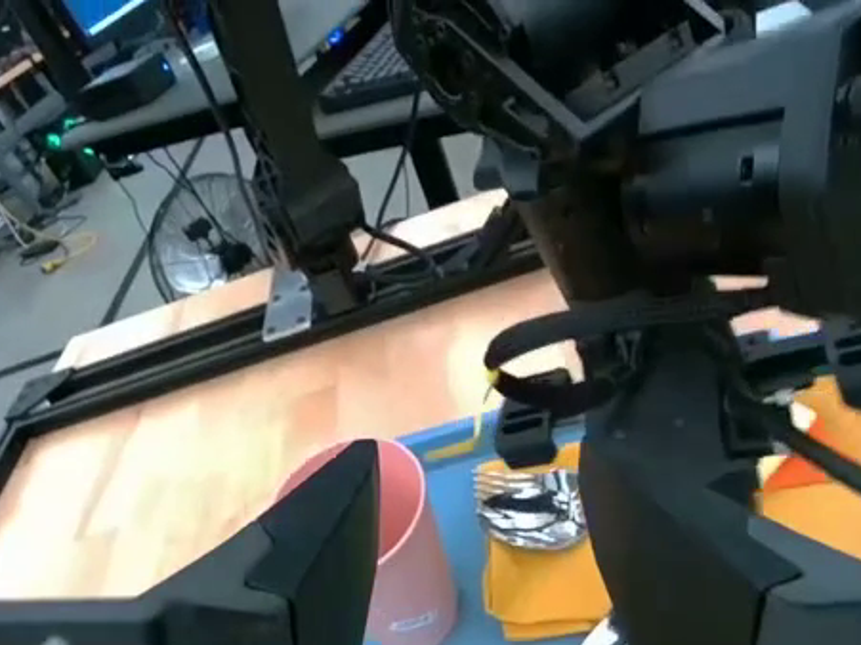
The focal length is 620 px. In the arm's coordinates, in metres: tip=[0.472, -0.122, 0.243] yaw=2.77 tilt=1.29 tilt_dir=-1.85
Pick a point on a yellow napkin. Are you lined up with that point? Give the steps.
Yellow napkin: pixel (546, 594)
Spot straight below the gripper: below the image
Gap right in the image: about -0.010 m
Gap up in the image: about 0.108 m
Image right, in the arm's axes = (cos(yaw), sin(yaw)) = (cos(2.77), sin(2.77)) = (-0.932, 0.363)
Image up, in the arm's axes = (-sin(yaw), cos(yaw)) = (-0.363, -0.932)
Move = gap right * image right + gap up * image up = -0.010 * (-0.932, 0.363) + 0.108 * (-0.363, -0.932) = (-0.030, -0.104) m
New position = tip + move = (0.472, -0.122) + (-0.030, -0.104) = (0.442, -0.226) m
Length of the move = sqrt((-0.030)^2 + (-0.104)^2) = 0.108 m
Lined up (within 0.02 m)? 0.108 >= 0.02, so no
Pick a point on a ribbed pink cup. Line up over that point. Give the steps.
Ribbed pink cup: pixel (415, 600)
Spot straight below the gripper: below the image
Gap right in the image: about -0.068 m
Gap up in the image: about 0.089 m
Image right, in the arm's axes = (cos(yaw), sin(yaw)) = (cos(2.77), sin(2.77)) = (-0.932, 0.363)
Image up, in the arm's axes = (-sin(yaw), cos(yaw)) = (-0.363, -0.932)
Move = gap right * image right + gap up * image up = -0.068 * (-0.932, 0.363) + 0.089 * (-0.363, -0.932) = (0.031, -0.108) m
New position = tip + move = (0.472, -0.122) + (0.031, -0.108) = (0.503, -0.230) m
Length of the move = sqrt(0.031^2 + (-0.108)^2) = 0.112 m
Lined up already (within 0.02 m)? 0.112 >= 0.02, so no
